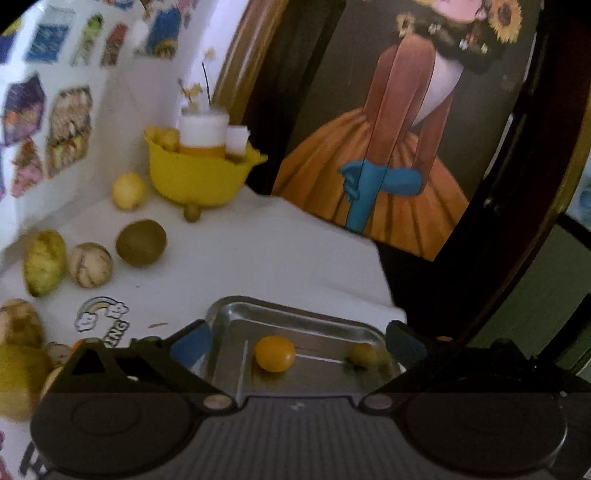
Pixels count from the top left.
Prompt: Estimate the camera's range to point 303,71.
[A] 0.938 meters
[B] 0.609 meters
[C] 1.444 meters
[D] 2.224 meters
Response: [B]

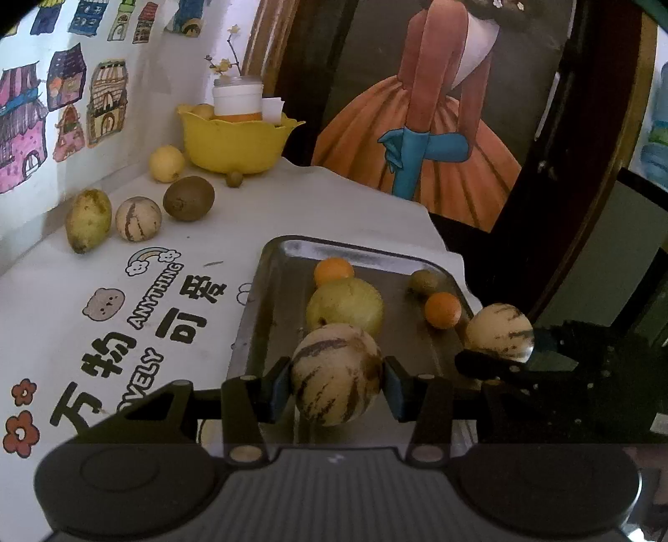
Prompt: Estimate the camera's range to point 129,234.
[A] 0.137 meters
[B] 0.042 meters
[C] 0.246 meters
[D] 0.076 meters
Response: [C]

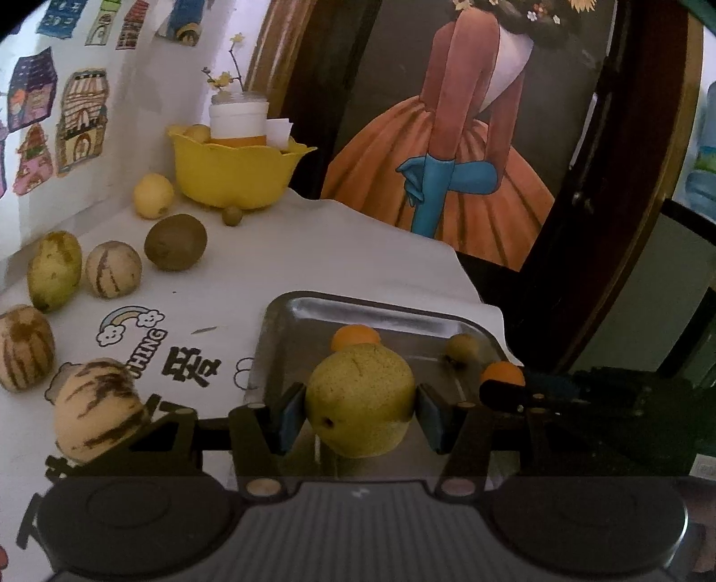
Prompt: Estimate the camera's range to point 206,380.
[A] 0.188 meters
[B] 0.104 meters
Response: [A]

